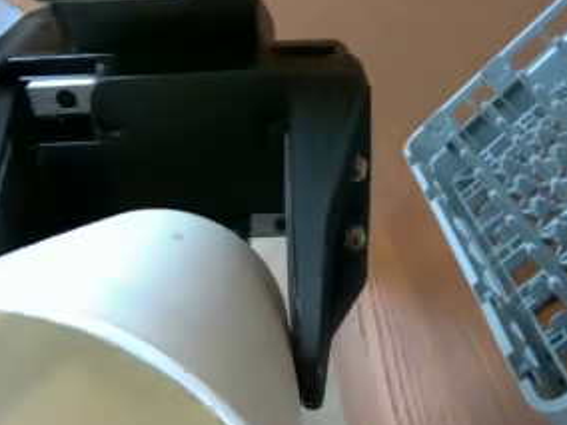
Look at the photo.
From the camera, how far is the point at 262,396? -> 0.083 m
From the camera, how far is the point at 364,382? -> 0.773 m
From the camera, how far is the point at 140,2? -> 0.163 m
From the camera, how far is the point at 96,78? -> 0.160 m
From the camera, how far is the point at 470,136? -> 0.841 m
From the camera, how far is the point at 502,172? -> 0.771 m
